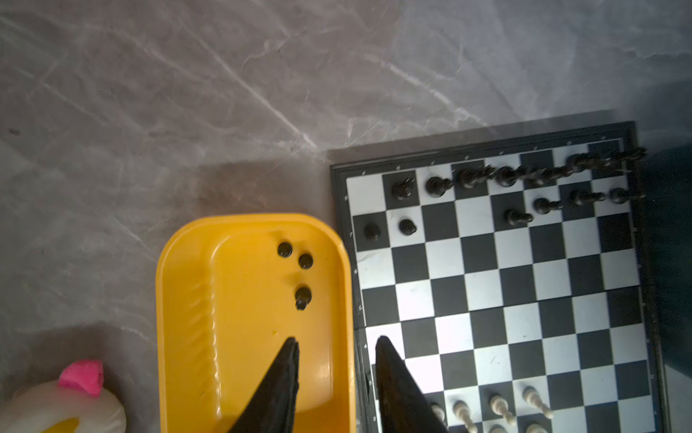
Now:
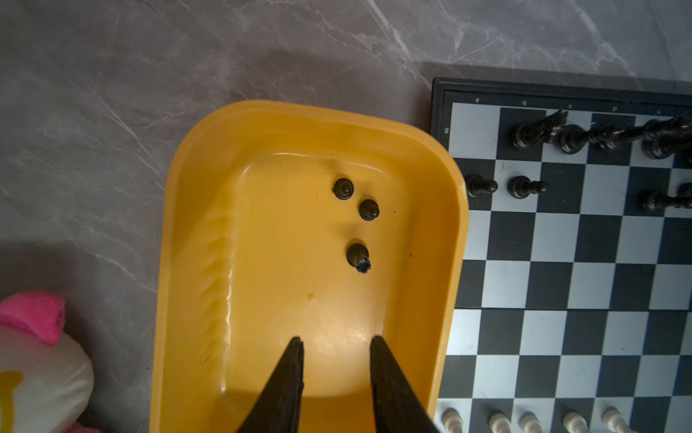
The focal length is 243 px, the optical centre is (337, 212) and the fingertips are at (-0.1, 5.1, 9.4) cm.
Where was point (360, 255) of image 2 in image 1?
[298, 297]
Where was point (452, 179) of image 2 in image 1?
[333, 241]
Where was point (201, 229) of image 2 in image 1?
[184, 299]
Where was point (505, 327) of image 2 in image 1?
[423, 333]
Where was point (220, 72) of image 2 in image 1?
[190, 187]
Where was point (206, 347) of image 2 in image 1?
[200, 384]
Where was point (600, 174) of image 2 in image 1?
[468, 205]
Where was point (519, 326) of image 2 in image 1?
[433, 330]
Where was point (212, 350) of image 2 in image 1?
[206, 386]
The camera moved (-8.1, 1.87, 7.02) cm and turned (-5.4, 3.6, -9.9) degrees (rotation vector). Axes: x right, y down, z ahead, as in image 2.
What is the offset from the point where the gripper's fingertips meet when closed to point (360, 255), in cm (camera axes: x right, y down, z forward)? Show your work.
Match in image 1: (298, 297)
Lens distortion: small
Without the rotation = (298, 297) rotated by (5.4, -3.6, 9.9) degrees = (271, 264)
Shift in x = 271 - 360 = -89 px
Pixels from centre = 271 - 337 = -66 px
Depth = (focal length * move right - pixels from centre * move ahead) / shift = (243 * (-8.1) - (-66) * 7.02) / (-89) = (-1968.3 - (-463.32)) / (-89) = -1504.98 / (-89) = 16.9 cm
Right of the camera ≈ 1.6 cm
Down from the camera ≈ 2.8 cm
Offset = (right, down, depth) - fingertips = (1.6, 2.8, 16.9) - (-0.1, 5.1, 9.4) = (1.7, -2.3, 7.5) cm
Between the fingers? no
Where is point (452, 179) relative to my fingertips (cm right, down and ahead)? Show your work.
Match in image 1: (333, 241)
Lens distortion: small
Without the rotation = (333, 241) rotated by (5.4, -3.6, 9.9) degrees = (315, 216)
Shift in x = 315 - 452 = -137 px
Pixels from centre = 315 - 337 = -22 px
Depth = (focal length * move right - pixels from centre * move ahead) / shift = (243 * (-8.1) - (-22) * 7.02) / (-137) = (-1968.3 - (-154.44)) / (-137) = -1813.86 / (-137) = 13.2 cm
Right of the camera = (x - centre x) * depth / focal length = (452 - 337) * 13.2 / 243 = 6.2 cm
Down from the camera = (y - centre y) * depth / focal length = (179 - 212) * 13.2 / 243 = -1.8 cm
Offset = (right, down, depth) - fingertips = (6.2, -1.8, 13.2) - (-0.1, 5.1, 9.4) = (6.3, -6.9, 3.8) cm
Between the fingers? no
